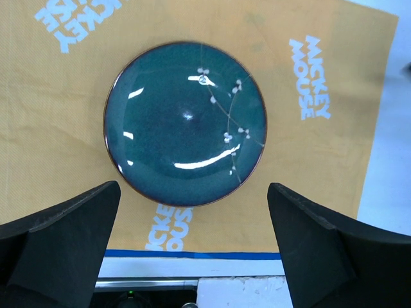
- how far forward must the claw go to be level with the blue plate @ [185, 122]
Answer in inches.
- Around 6.8 inches to go.
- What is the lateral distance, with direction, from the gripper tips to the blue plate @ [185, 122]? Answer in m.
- Approximately 0.019 meters left.
